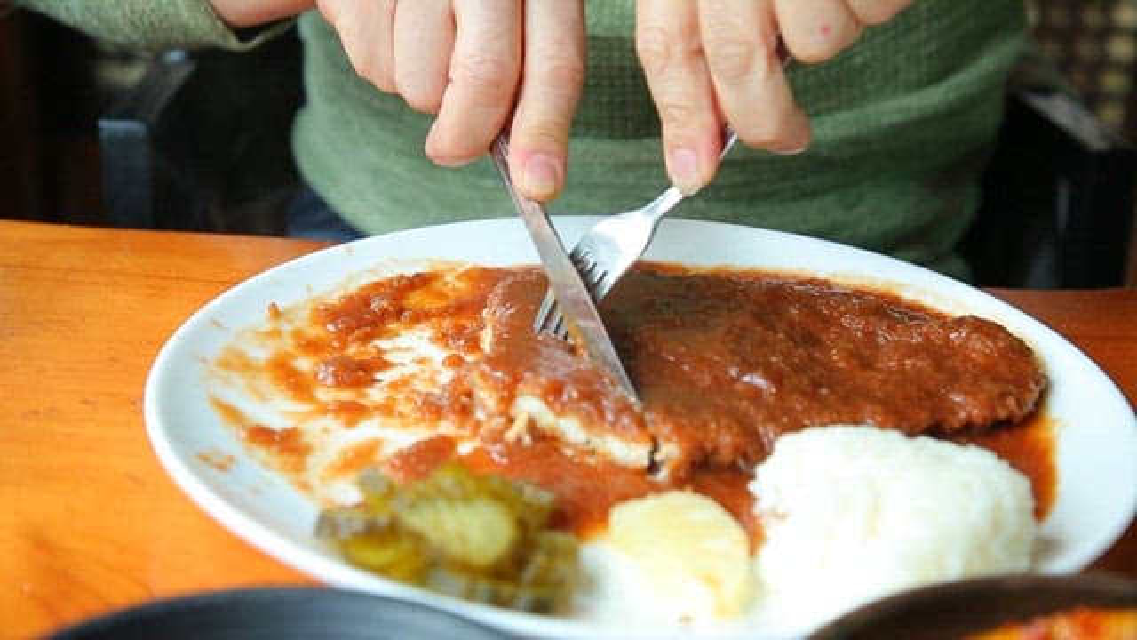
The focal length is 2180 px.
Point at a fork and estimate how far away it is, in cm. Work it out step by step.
Location: (613, 249)
Edges: (535, 329), (732, 130)
Size in the image = √((732 − 535)² + (329 − 130)²) = 280 px
Real size ≈ 9.0 cm
Depth = focal length × real size / size in the image = 2180 × 9.0 / 280 = 70.1 cm
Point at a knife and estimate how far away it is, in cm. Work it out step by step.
Location: (562, 276)
Edges: (494, 141), (636, 400)
Size in the image = √((636 − 494)² + (400 − 141)²) = 295 px
Real size ≈ 9.1 cm
Depth = focal length × real size / size in the image = 2180 × 9.1 / 295 = 67.2 cm
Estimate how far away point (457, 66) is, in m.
0.688
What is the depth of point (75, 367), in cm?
69.2
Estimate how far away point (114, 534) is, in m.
0.605
